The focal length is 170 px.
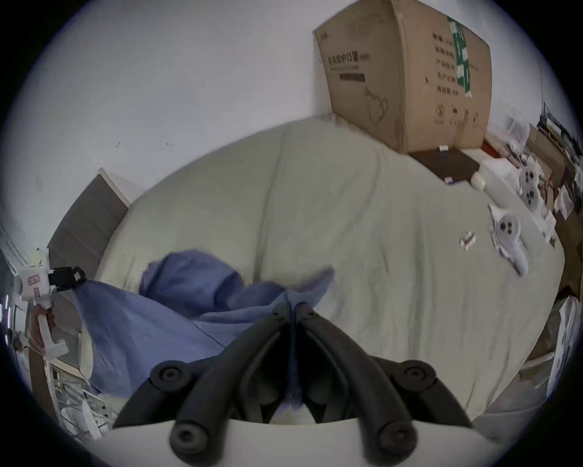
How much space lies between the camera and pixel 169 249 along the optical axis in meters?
0.394

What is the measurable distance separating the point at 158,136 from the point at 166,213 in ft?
1.920

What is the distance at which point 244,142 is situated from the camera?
75.9 cm

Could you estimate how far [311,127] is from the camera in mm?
663

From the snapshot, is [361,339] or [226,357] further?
[361,339]

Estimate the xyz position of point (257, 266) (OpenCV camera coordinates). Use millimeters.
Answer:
(-60, 57, 293)

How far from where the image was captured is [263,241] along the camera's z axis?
1.063 ft

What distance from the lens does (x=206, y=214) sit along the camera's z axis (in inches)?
17.23

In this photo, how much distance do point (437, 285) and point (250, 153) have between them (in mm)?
691

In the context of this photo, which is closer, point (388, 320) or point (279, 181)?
point (388, 320)

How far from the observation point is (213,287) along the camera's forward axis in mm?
275

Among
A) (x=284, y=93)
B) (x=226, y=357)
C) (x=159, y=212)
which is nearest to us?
(x=226, y=357)

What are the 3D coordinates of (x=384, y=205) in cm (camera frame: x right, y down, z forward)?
(18.2, -5.5, 30.4)

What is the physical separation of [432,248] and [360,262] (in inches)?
5.20

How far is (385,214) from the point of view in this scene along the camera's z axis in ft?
0.958

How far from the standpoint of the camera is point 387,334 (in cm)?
17.6

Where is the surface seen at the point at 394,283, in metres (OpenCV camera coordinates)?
(0.149, 0.071, 0.215)

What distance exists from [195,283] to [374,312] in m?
0.310

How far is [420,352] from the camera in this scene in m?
0.145

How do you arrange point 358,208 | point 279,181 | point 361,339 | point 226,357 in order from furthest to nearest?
point 279,181 → point 358,208 → point 361,339 → point 226,357

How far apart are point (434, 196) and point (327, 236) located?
263mm

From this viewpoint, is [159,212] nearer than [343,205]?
No

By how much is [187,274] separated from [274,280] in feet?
0.625
